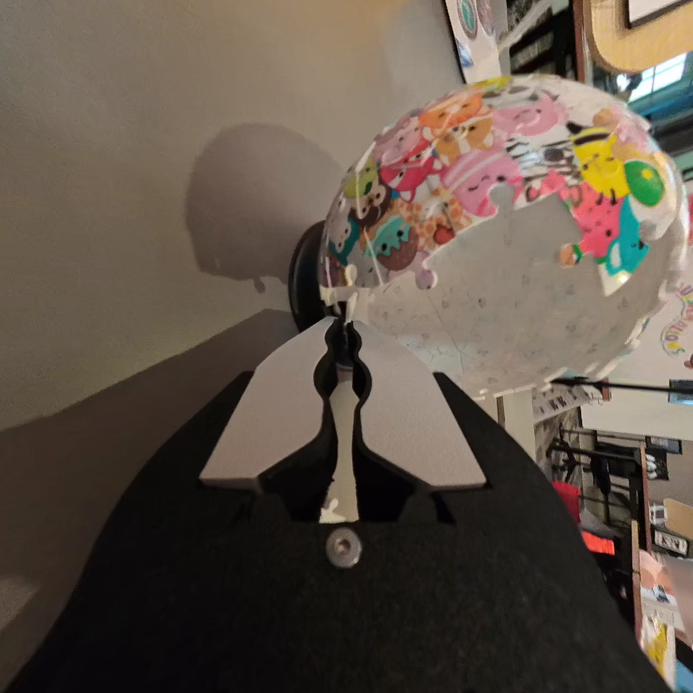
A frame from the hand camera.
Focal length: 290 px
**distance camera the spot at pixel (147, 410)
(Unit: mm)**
102 mm

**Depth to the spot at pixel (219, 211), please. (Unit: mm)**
123 mm

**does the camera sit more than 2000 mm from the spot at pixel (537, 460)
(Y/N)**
Y

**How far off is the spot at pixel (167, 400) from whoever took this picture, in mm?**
107 mm

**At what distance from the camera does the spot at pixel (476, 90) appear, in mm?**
83 mm

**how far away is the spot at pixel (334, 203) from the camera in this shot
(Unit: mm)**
106 mm

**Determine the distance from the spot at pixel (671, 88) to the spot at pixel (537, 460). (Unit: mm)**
4508 mm

